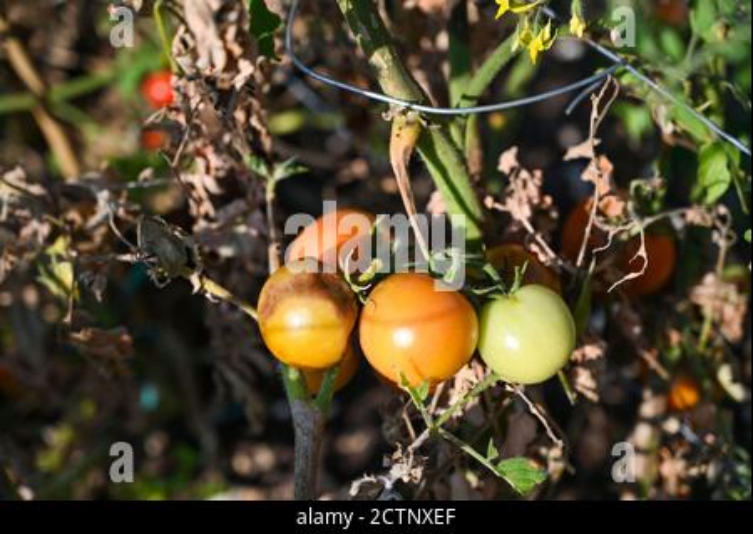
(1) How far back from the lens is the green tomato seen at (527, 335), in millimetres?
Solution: 815 millimetres or so.
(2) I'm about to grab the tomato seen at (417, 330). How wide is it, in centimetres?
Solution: 6.0 centimetres or so.
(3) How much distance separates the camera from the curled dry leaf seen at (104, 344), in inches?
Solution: That's 38.9 inches.
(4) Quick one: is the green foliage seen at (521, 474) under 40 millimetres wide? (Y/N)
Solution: Y
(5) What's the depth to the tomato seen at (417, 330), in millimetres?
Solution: I'd estimate 812 millimetres.
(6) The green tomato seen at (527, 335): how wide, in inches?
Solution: My estimate is 2.0 inches.
